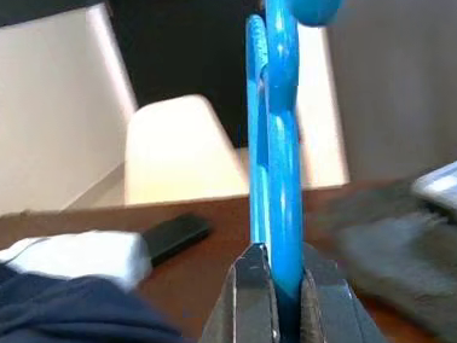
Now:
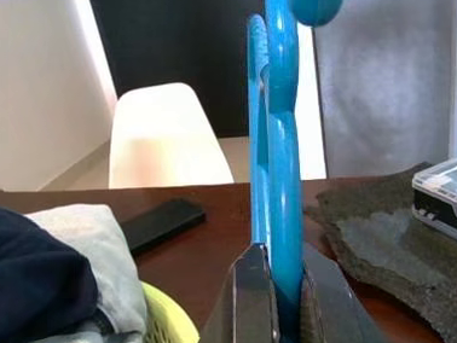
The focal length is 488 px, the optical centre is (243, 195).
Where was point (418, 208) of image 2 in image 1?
[427, 212]
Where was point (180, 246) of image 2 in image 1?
[188, 261]
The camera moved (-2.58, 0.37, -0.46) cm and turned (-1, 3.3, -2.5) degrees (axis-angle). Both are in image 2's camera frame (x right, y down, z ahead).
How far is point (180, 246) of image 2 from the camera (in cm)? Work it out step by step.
Same point in image 1: (188, 261)
Lens distortion: small
Without the rotation = (188, 261) rotated by (1, -3.3, 2.5) degrees = (157, 250)
Parallax in x = 157 - 180 = -23 px
Pixels from centre = 157 - 243 = -86 px
Depth = (focal length · move right - pixels from centre · move ahead) / parallax = (488 · (-2.58) - (-86) · (-0.46)) / (-23) = (-1259.04 - 39.56) / (-23) = -1298.6 / (-23) = 56.5 cm
